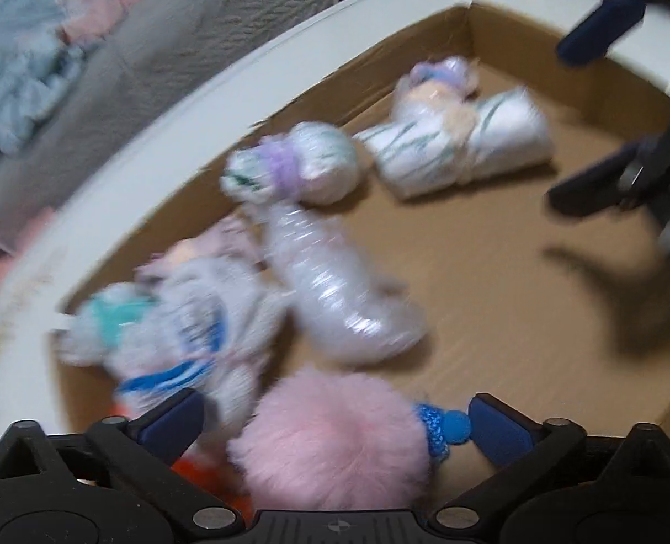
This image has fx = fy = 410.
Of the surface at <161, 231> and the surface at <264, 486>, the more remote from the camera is the surface at <161, 231>.
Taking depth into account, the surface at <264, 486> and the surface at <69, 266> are 287 mm apart.
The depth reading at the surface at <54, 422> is 233 mm.
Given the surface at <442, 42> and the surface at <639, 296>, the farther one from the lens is the surface at <442, 42>.
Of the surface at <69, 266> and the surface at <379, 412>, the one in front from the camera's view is the surface at <379, 412>.
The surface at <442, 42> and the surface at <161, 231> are 205 mm apart.
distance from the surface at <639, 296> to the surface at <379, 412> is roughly 127 mm
